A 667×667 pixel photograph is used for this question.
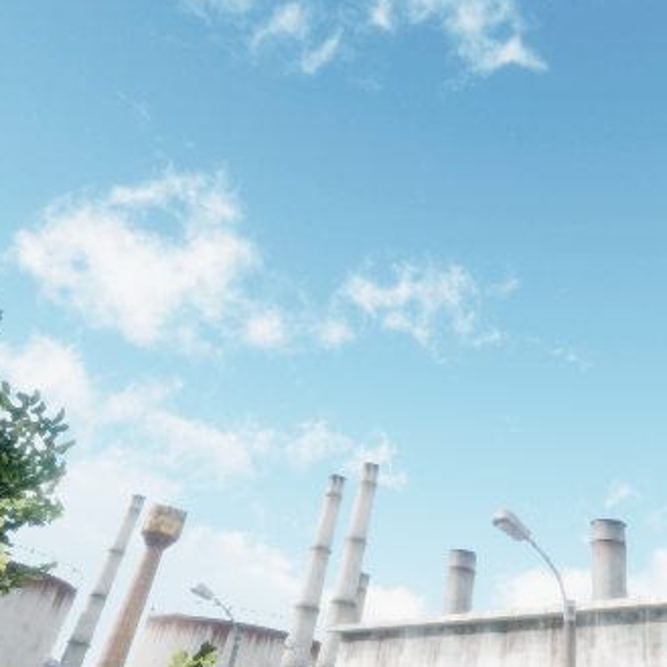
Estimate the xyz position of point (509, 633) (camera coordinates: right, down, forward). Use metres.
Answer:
(5.95, 9.82, 20.88)

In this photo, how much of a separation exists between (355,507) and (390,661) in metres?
47.4

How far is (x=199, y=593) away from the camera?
27063 mm

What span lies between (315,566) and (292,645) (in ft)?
131

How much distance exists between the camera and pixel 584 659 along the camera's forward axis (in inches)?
712

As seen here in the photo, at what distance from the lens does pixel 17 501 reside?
27.3ft

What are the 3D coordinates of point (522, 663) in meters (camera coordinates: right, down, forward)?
(6.07, 10.34, 19.94)

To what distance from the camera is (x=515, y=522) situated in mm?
13924

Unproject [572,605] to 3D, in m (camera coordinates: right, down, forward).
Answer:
(5.48, 6.13, 14.09)

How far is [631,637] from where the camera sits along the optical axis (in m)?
17.1

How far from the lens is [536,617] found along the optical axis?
66.3 ft

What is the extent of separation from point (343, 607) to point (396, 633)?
43.7 metres

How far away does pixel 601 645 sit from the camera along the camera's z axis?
58.4ft

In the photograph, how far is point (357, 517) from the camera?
7144 cm

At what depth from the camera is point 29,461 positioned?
874 centimetres
